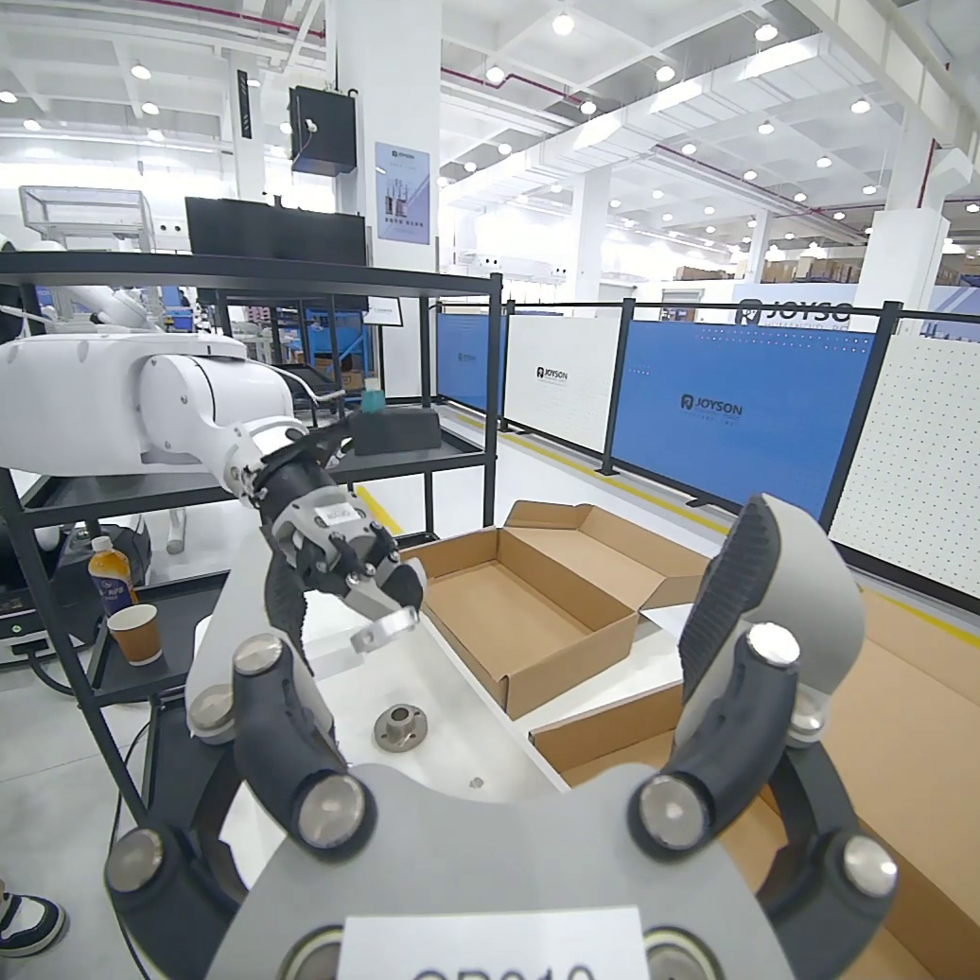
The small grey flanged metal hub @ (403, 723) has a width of 5.3 centimeters.
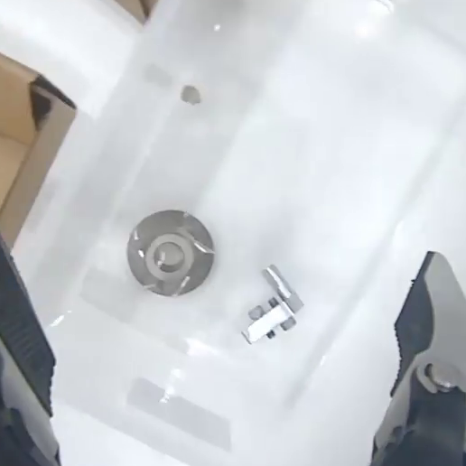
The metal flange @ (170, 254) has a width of 5.5 centimeters.
